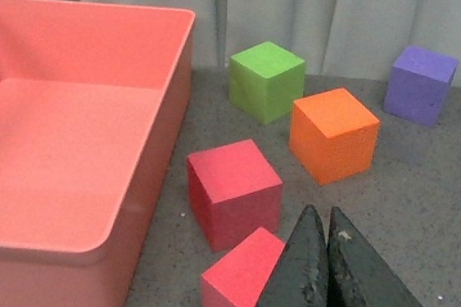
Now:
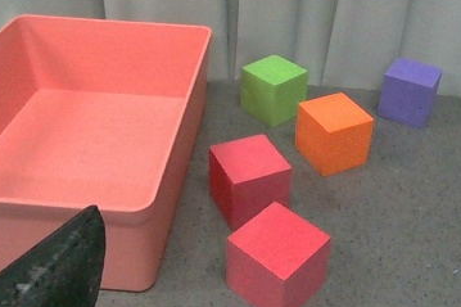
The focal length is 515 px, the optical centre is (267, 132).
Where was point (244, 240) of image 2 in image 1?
[221, 278]
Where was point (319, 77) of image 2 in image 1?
[318, 65]
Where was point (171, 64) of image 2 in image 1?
[151, 52]
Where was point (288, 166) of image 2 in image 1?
[278, 179]
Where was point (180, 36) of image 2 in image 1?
[160, 21]
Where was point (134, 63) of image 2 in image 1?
[109, 51]
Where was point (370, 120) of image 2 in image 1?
[375, 122]
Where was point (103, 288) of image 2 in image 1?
out of view
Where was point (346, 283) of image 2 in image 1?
out of view
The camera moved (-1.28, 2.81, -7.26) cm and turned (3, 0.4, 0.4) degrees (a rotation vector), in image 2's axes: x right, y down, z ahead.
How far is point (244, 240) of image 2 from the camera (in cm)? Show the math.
Match in image 1: (221, 278)
Lens distortion: small
Without the rotation = (221, 278) rotated by (-3, -0.4, -0.4) degrees = (218, 308)
Parallax in y = 308 - 240 = 68 px
Pixels from centre = 308 - 132 = 176 px
Depth = (focal length * move down - pixels from centre * move ahead) / parallax = (515 * 2.81 - 176 * (-7.26)) / 68 = (1447.15 - (-1277.76)) / 68 = 2724.91 / 68 = 40.1 cm
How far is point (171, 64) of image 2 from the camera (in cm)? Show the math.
Match in image 1: (151, 52)
Lens distortion: small
Without the rotation = (151, 52) rotated by (-3, -0.4, -0.4) degrees = (148, 80)
Parallax in x = 148 - 171 = -23 px
Pixels from centre = 148 - 267 = -119 px
Depth = (focal length * move right - pixels from centre * move ahead) / parallax = (515 * (-1.28) - (-119) * (-7.26)) / (-23) = (-659.2 - 863.94) / (-23) = -1523.14 / (-23) = 66.2 cm
